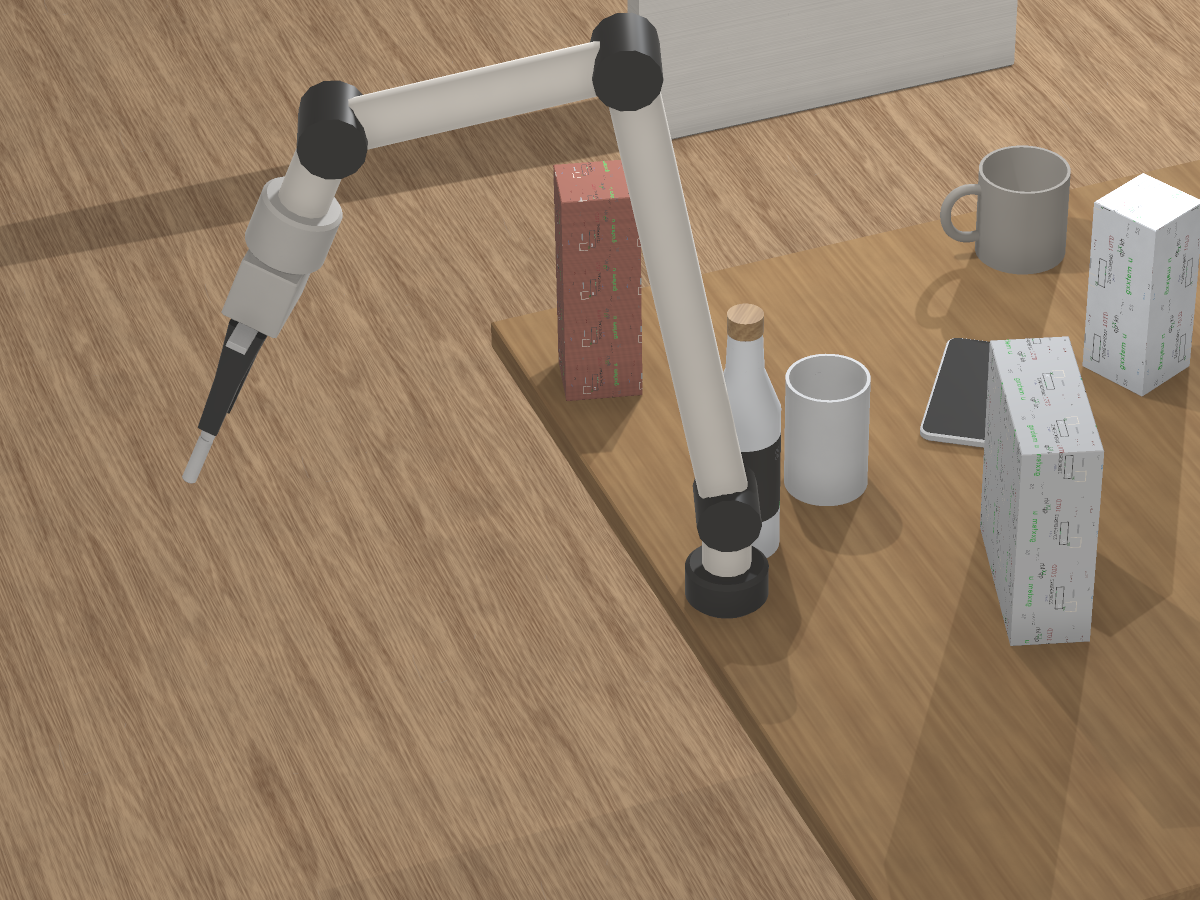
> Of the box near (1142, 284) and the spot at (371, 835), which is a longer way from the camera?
spot at (371, 835)
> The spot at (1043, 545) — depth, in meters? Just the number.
3.03
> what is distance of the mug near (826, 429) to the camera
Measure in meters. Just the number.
3.20
